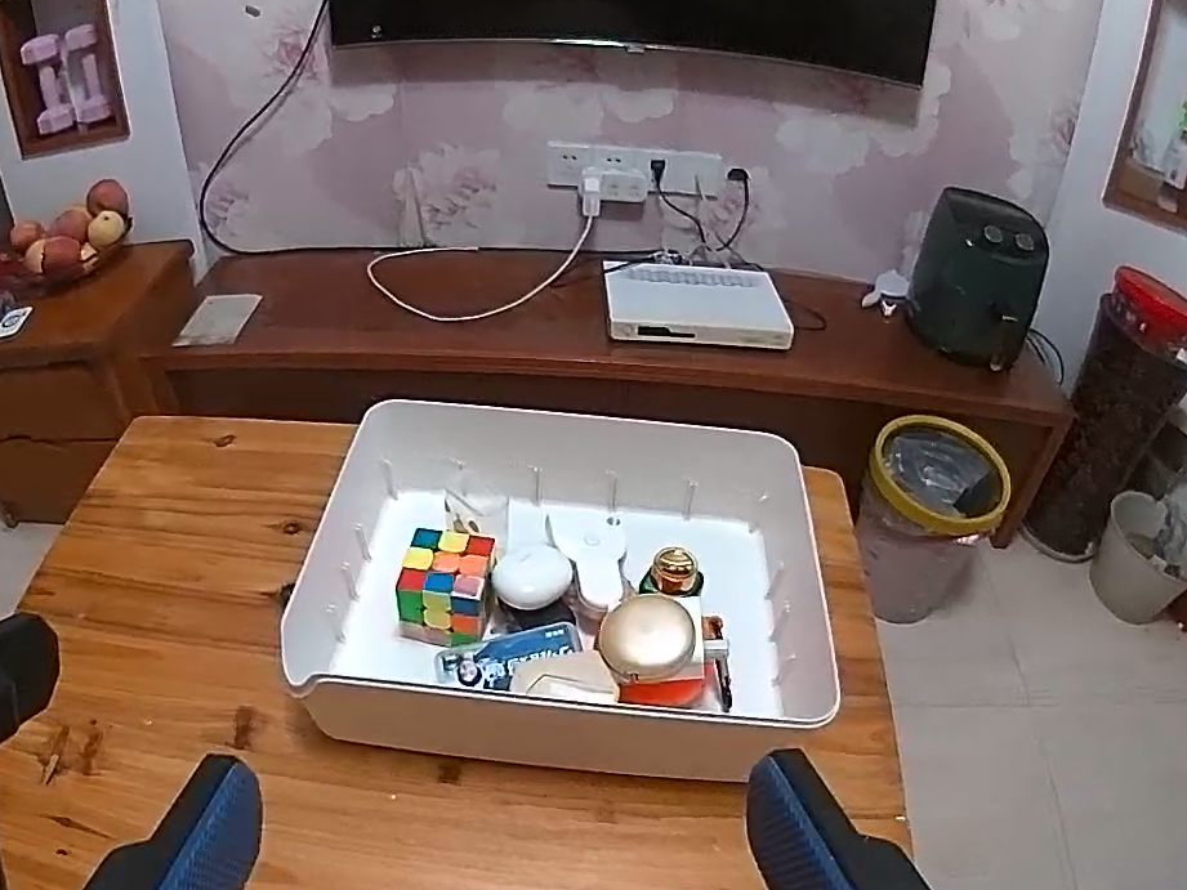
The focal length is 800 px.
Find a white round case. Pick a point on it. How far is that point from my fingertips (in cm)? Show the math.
Where the fingertips would meet: pixel (513, 772), depth ≈ 12.9 cm
White round case: pixel (534, 577), depth ≈ 50.8 cm
Forward = object depth - fingertip depth = 50.8 - 12.9 = 37.9 cm
Right of the fingertips ≈ 1.6 cm
Down from the fingertips ≈ -2.1 cm
Distance = √(forward² + right² + down²) = √(37.9² + 1.6² + (-2.1)²) = 38.0 cm
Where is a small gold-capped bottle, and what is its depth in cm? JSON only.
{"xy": [675, 571], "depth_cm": 51.5}
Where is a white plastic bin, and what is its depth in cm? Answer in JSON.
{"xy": [807, 571], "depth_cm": 47.6}
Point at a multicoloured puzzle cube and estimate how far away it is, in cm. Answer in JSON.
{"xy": [443, 582], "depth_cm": 49.4}
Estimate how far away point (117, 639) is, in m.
0.529
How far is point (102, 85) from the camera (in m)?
1.229
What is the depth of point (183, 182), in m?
1.372
